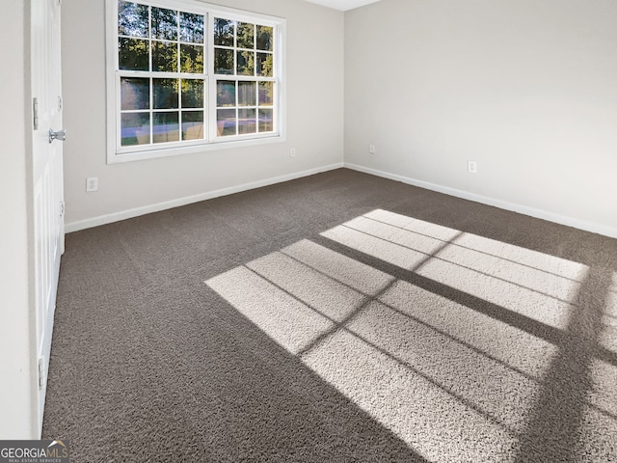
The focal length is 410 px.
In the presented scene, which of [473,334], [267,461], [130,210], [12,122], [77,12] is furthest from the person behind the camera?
[130,210]

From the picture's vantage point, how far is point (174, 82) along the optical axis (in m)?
4.32

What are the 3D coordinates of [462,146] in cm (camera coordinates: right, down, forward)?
(182, -101, 488)

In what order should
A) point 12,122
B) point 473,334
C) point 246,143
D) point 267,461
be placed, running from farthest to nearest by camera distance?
point 246,143 → point 473,334 → point 267,461 → point 12,122

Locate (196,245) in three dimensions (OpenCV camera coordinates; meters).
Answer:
(-0.94, 0.12, 3.44)

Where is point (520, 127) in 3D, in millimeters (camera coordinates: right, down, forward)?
(2206, -1080, 4301)

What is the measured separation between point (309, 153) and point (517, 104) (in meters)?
2.73

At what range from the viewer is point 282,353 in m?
2.07

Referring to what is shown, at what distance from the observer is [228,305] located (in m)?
2.52

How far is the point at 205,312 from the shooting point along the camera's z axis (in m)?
2.44

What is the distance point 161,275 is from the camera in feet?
9.50

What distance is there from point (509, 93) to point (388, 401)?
380 centimetres

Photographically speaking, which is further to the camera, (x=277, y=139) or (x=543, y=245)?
(x=277, y=139)

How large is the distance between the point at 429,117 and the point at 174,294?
3.92 meters

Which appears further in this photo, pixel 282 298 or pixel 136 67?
pixel 136 67

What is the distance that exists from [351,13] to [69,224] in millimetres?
4631

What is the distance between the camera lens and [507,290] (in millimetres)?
2768

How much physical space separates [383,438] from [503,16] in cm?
437

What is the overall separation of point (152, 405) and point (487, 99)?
14.5 ft

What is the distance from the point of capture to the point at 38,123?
144 cm

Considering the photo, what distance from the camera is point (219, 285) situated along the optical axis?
109 inches

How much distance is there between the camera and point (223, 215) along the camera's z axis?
4215 millimetres

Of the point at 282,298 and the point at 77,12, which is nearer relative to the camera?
the point at 282,298
